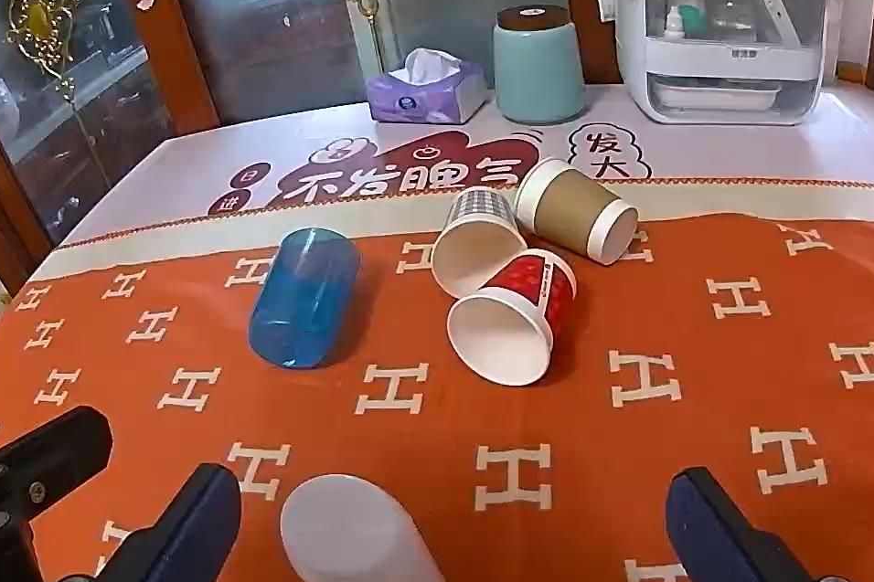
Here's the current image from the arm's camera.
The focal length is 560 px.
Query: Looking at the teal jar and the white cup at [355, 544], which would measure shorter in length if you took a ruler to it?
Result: the white cup
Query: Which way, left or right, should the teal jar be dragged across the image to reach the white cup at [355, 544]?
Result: left
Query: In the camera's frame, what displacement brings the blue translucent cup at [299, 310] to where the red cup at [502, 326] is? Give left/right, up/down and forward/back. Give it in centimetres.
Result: right by 14.5 cm; down by 1.2 cm; back by 3.3 cm
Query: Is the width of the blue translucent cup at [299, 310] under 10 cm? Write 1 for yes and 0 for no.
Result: 1
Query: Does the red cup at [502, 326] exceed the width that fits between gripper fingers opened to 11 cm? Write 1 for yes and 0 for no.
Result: 0
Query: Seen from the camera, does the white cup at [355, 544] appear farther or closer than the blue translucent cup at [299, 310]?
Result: closer
